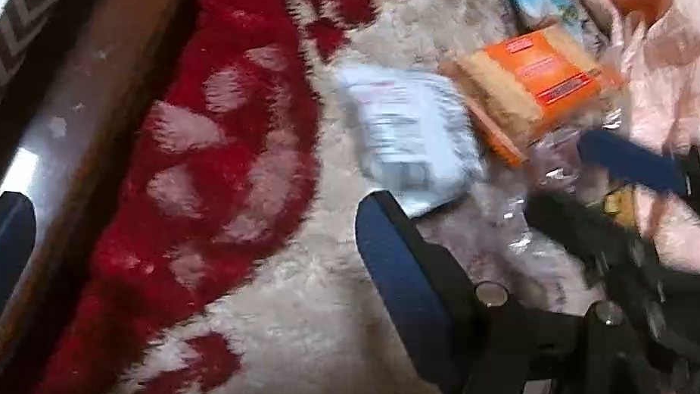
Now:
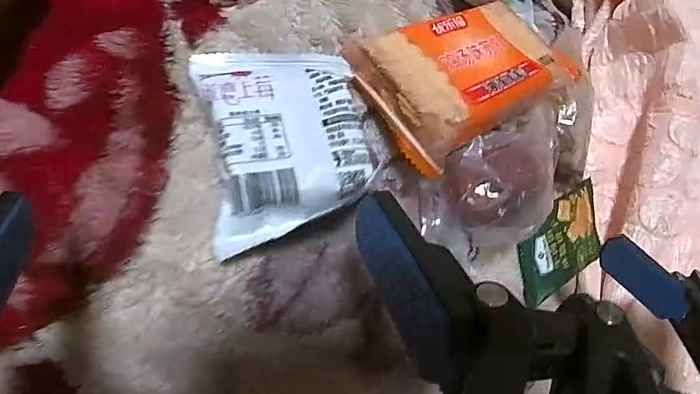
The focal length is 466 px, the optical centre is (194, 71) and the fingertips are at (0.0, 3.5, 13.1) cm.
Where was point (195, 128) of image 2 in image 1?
[334, 128]
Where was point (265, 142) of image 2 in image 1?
[406, 139]
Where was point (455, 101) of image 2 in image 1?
[531, 104]
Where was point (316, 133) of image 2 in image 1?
[440, 134]
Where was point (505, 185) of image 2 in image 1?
[573, 169]
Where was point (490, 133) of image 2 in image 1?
[556, 131]
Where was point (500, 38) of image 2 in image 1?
[558, 55]
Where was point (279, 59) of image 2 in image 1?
[401, 73]
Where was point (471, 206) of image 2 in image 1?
[545, 188]
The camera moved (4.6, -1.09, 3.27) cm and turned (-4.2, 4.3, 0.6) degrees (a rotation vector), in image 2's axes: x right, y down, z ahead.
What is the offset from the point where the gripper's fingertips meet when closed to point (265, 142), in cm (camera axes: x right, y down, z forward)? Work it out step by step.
In image 1: (406, 139)
Lens distortion: too large to triangulate
Depth ≈ 14.4 cm
Right of the camera = (x - centre x) · depth / focal length = (265 - 194) · 14.4 / 466 = 2.2 cm
Down from the camera = (y - centre y) · depth / focal length = (142 - 71) · 14.4 / 466 = 2.2 cm
From the fingertips = (right, down, depth) - fingertips = (2.2, 2.2, 14.4) - (0.0, 3.5, 13.1) = (2.2, -1.3, 1.3) cm
If I closed now, would that point be between the fingertips? no
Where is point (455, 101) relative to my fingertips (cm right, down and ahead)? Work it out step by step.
In image 1: (531, 104)
Lens distortion: too large to triangulate
Depth ≈ 15.7 cm
Right of the camera ≈ 9.9 cm
Down from the camera ≈ 1.1 cm
From the fingertips = (right, down, depth) - fingertips = (9.9, 1.1, 15.7) - (0.0, 3.5, 13.1) = (9.9, -2.4, 2.6) cm
If I closed now, would that point be between the fingertips? no
